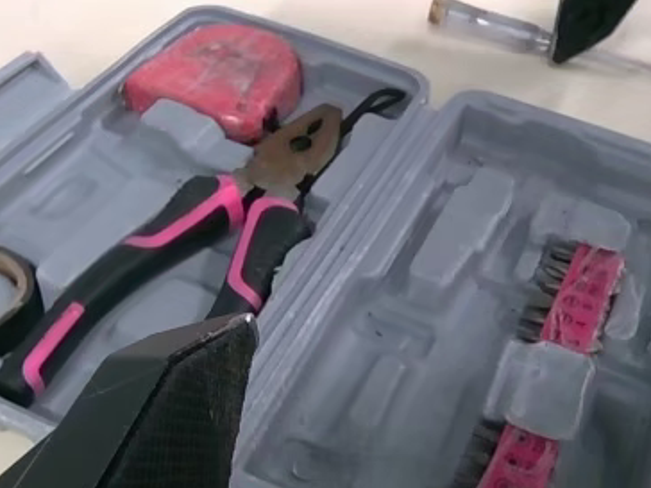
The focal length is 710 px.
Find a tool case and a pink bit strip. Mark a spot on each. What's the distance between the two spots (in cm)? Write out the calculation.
Tool case: at (392, 353), depth: about 22.4 cm
Pink bit strip: at (34, 363), depth: about 19.7 cm
Difference across the image: about 10.0 cm
Depth difference = 22.4 - 19.7 = 2.7 cm
Straight-line distance = sqrt(difference across the image^2 + depth difference^2) = sqrt(10.0^2 + 2.7^2) = 10.4 cm
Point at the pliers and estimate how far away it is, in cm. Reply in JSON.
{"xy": [256, 197], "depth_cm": 25.5}
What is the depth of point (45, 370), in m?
0.20
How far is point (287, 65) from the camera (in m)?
0.29
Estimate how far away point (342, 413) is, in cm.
20.9
